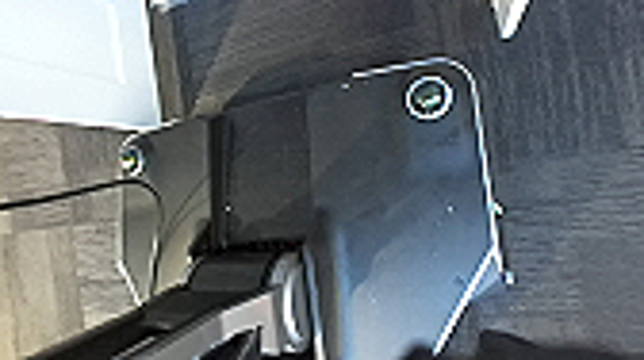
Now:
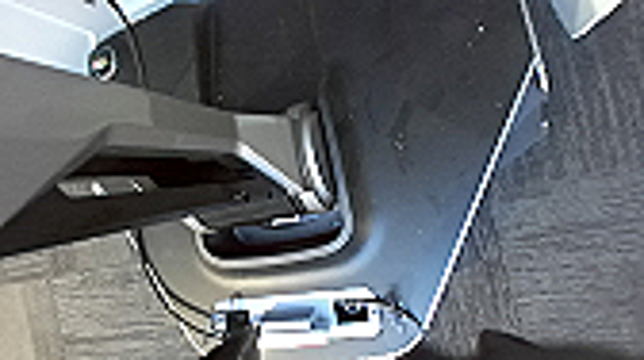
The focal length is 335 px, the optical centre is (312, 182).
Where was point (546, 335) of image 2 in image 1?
out of view
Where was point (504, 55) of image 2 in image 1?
[467, 238]
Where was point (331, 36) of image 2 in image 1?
[324, 183]
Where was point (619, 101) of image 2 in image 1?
[602, 231]
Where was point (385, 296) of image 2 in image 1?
out of view
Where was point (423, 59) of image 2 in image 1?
[399, 224]
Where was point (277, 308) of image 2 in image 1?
out of view
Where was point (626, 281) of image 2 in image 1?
out of view
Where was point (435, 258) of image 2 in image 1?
out of view
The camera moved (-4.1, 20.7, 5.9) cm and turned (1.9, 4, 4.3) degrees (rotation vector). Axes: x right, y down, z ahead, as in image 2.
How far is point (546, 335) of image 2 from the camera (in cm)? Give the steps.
In image 1: out of view, so can't triangulate
Depth by eye ≈ 61.4 cm
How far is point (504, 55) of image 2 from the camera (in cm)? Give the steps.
In image 1: (467, 238)
Lens distortion: small
Corrected for the turn = (467, 238) rotated by (-1.9, -4, -4.3) degrees = (444, 237)
Shift in y = 237 − 55 = 182 px
Pixels from centre = 237 − 182 = 55 px
Depth = (focal length × move down − pixels from centre × move ahead) ÷ shift = (335 × 20.7 − 55 × 5.9) ÷ 182 = (6934.5 − 324.5) ÷ 182 = 6610 ÷ 182 = 36.3 cm
